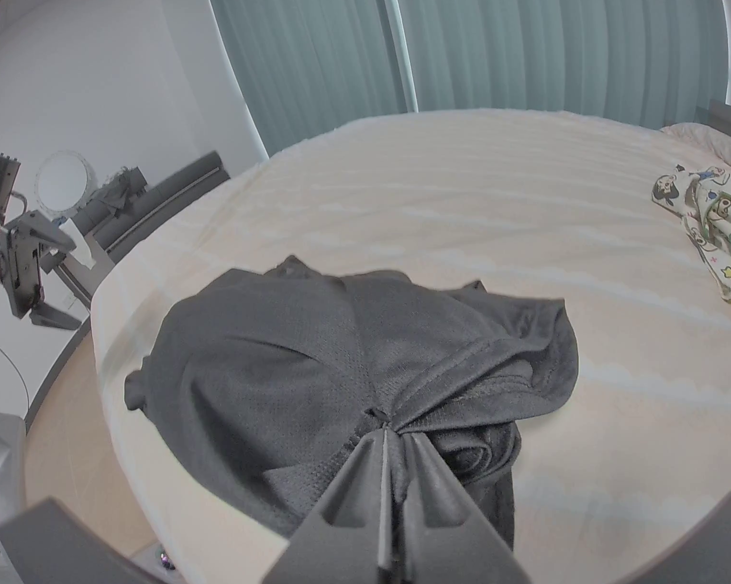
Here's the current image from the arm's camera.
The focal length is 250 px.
Q1. What's the depth to point (402, 427)?
A1. around 8.5 cm

Q2. What's the depth to point (388, 378)?
A2. around 10.5 cm

Q3. Let me know the depth of point (439, 218).
A3. around 26.1 cm

Q4. Can you estimate how far point (439, 218) is from point (393, 311)?
A4. around 17.3 cm

Q5. I'd like the distance from the camera to point (393, 311).
A5. around 13.0 cm

Q6. Find the distance between point (592, 191) and the camera.
A6. around 23.7 cm

